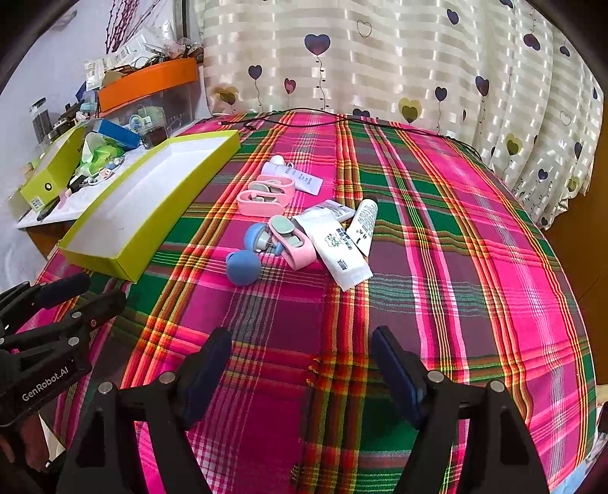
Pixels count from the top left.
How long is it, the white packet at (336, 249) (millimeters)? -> approx. 69 millimeters
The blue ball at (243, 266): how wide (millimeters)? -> approx. 25 millimeters
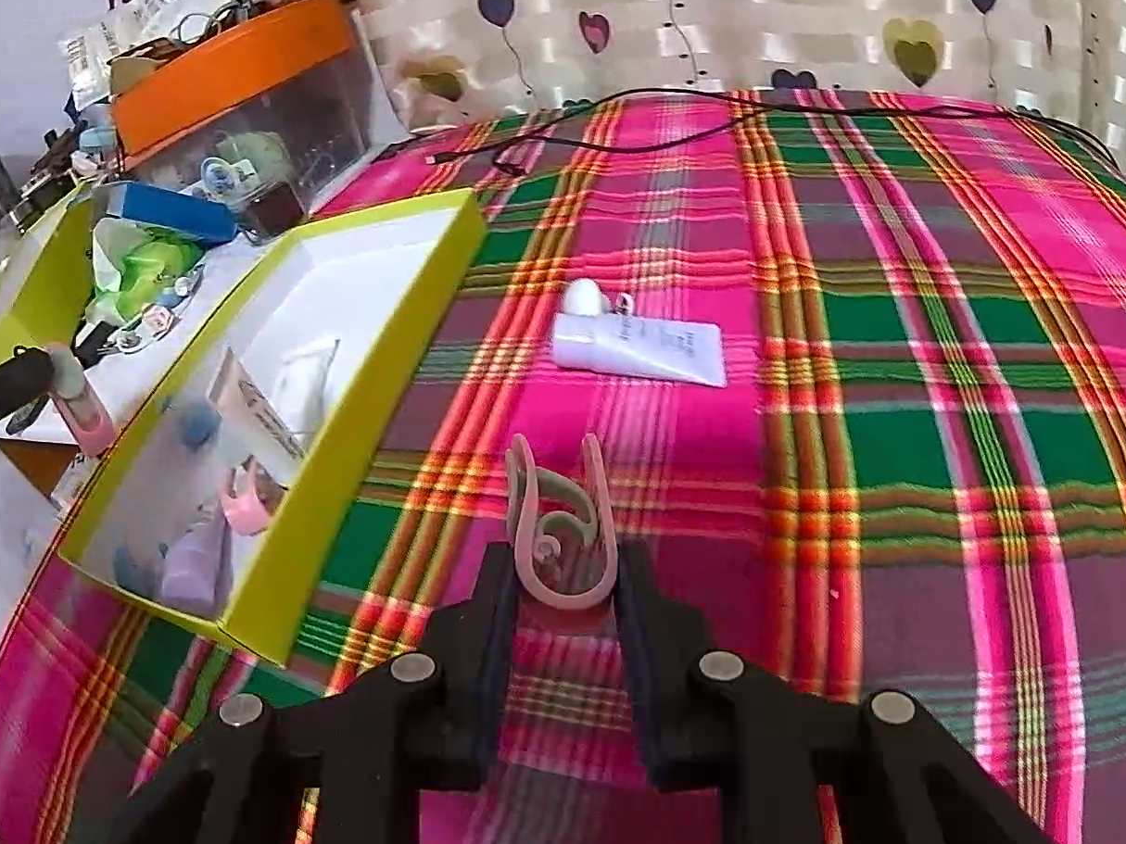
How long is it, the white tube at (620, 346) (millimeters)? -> approx. 69 millimeters
